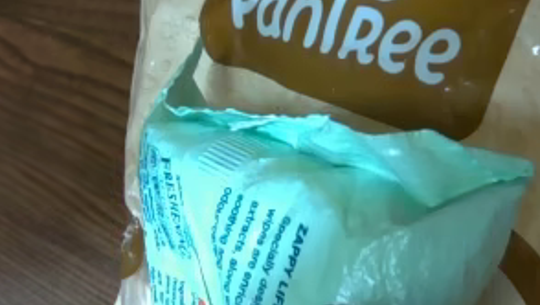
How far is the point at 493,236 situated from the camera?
7.3cm

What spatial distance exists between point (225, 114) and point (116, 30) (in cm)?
10.5

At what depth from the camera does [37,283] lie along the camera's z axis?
250mm

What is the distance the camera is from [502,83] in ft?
0.306

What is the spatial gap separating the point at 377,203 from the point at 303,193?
0.011 meters

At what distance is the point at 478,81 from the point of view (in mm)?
95

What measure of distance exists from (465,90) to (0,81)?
0.200 metres

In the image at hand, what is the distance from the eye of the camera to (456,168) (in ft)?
0.244

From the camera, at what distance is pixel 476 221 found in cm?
7.2

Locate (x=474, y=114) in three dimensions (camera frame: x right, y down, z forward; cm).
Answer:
(3.4, -0.6, 9.4)

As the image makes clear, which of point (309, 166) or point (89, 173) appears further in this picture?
point (89, 173)

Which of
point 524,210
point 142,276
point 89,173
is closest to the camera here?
point 524,210

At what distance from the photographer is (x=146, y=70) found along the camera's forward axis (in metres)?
0.149

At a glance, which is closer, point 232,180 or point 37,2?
point 232,180

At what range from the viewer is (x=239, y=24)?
0.127 metres

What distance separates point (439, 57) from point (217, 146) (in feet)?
0.130

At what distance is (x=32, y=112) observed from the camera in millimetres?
233

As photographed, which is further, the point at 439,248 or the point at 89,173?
the point at 89,173

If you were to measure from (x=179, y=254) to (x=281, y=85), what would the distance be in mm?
38

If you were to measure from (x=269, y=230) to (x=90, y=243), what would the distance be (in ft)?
0.508

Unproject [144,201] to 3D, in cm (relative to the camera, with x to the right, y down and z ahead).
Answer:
(-2.3, 0.9, 11.7)

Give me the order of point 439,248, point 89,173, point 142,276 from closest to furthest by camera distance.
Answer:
point 439,248
point 142,276
point 89,173

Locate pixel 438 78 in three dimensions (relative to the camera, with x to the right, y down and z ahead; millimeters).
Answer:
(28, -12, 98)
